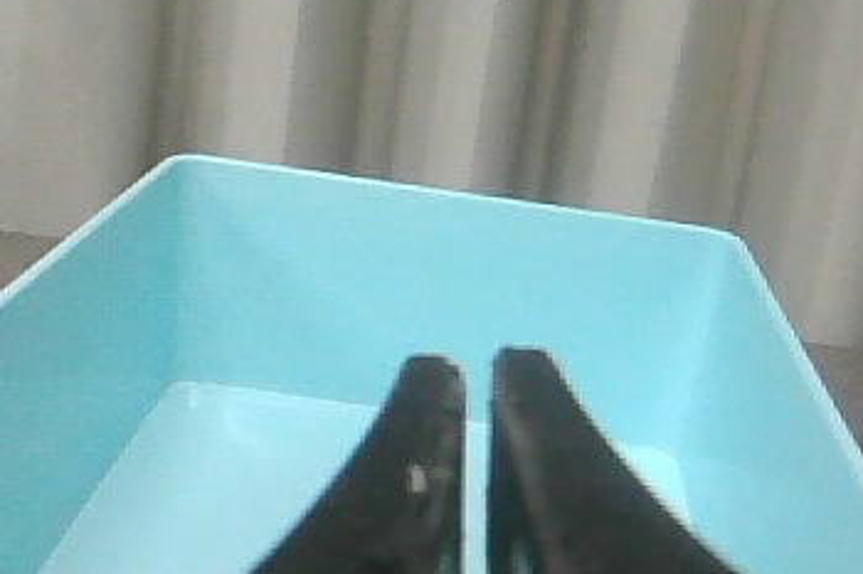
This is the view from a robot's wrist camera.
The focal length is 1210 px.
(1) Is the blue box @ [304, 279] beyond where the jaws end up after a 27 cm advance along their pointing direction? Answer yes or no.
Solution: yes
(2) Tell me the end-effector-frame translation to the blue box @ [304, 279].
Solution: It's 6.6 cm to the left, 15.5 cm down and 35.9 cm forward in the gripper's frame.
